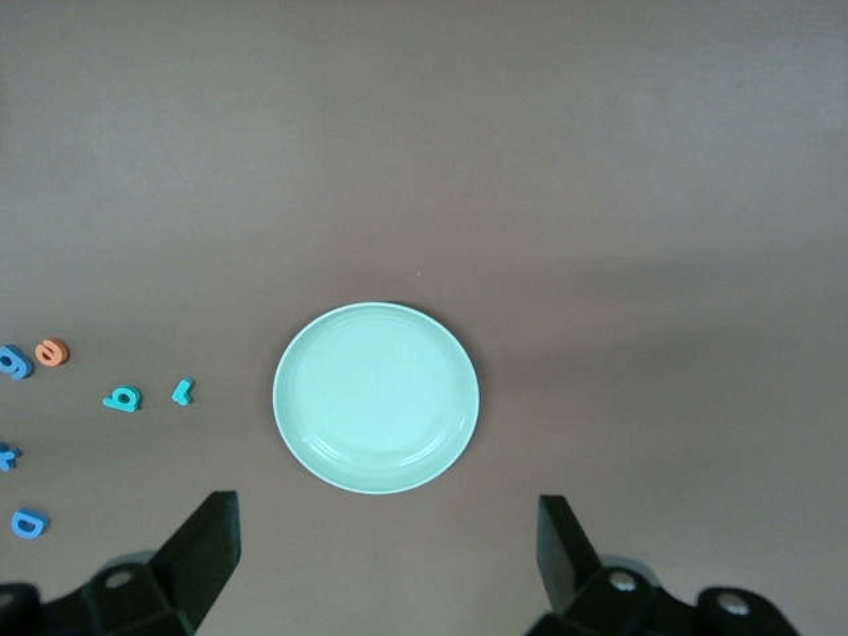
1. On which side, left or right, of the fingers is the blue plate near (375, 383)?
left
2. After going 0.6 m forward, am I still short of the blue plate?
No.
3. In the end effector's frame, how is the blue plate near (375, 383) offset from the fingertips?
Left by 0.038 m, down by 0.044 m, forward by 0.348 m.
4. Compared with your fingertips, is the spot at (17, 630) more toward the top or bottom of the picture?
Bottom.
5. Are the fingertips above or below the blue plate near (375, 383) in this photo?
Below.
